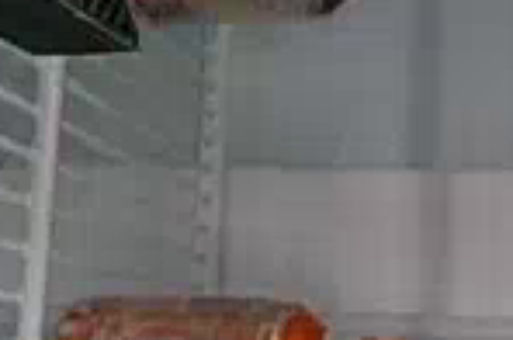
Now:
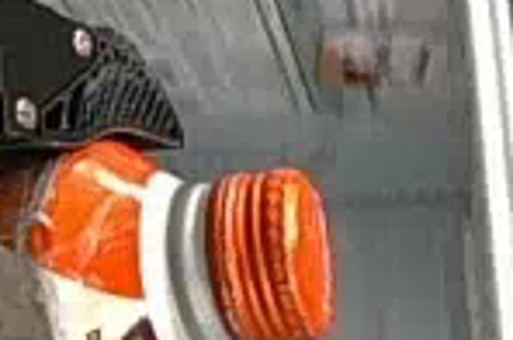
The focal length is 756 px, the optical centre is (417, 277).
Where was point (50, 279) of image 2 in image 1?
moved
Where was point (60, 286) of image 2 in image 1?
moved
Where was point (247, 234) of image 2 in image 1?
moved
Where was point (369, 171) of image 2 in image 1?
out of view
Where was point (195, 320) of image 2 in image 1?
moved
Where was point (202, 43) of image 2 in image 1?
out of view
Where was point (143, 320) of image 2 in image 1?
moved
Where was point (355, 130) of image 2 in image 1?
out of view
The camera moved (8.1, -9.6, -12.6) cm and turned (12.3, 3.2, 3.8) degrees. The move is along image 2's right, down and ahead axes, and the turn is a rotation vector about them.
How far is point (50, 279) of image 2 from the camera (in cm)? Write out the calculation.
Match in image 1: it moved, so can't triangulate
Depth ≈ 14.0 cm
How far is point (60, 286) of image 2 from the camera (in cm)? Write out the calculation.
Match in image 1: it moved, so can't triangulate
Depth ≈ 14.1 cm
